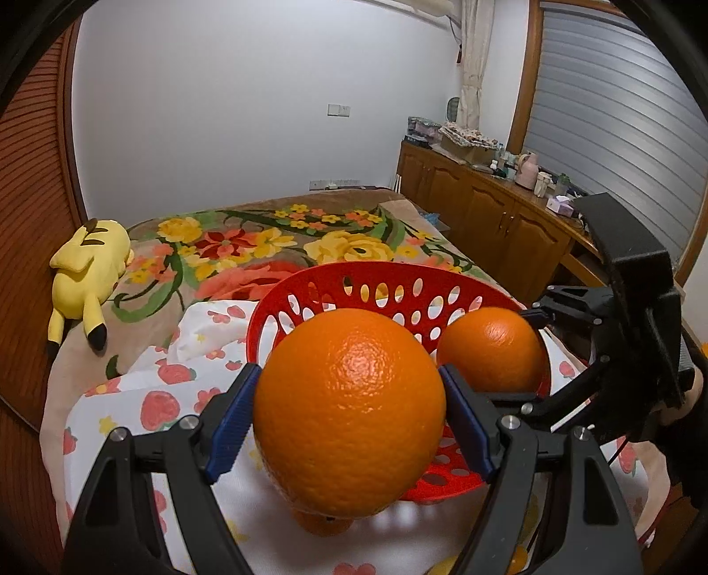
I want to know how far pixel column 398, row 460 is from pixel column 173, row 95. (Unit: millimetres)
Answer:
~1973 millimetres.
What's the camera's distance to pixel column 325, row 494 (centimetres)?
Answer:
~6.8 centimetres.
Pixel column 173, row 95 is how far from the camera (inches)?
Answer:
~42.2 inches.
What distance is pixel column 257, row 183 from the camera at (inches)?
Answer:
~69.5 inches.
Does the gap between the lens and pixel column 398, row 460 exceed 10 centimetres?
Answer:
Nope.
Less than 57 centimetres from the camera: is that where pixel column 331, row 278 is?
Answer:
Yep.
